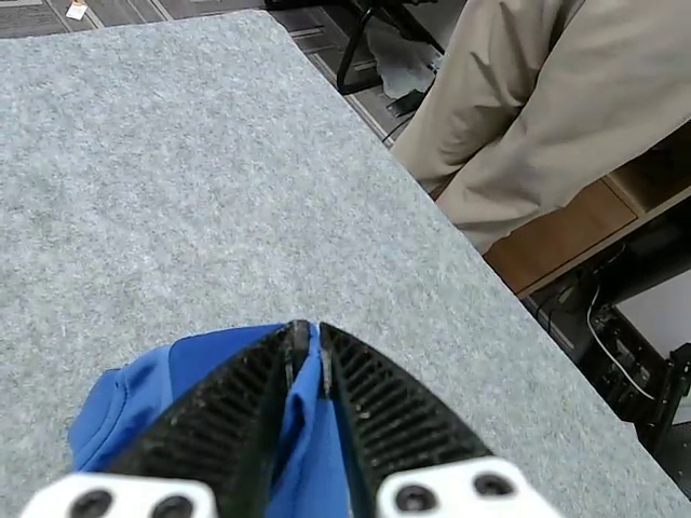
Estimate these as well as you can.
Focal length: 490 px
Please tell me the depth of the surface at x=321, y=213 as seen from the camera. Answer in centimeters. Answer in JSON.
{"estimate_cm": 50.7}
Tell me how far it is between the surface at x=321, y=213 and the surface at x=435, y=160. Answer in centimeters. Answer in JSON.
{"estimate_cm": 47.5}
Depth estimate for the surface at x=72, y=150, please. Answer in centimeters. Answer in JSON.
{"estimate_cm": 44.8}
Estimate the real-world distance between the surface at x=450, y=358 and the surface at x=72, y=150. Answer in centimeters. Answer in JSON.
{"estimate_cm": 39.6}
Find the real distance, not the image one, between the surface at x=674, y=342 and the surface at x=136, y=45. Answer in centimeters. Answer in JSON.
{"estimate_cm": 162.5}
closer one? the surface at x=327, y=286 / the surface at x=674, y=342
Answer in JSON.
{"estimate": "surface at x=327, y=286"}
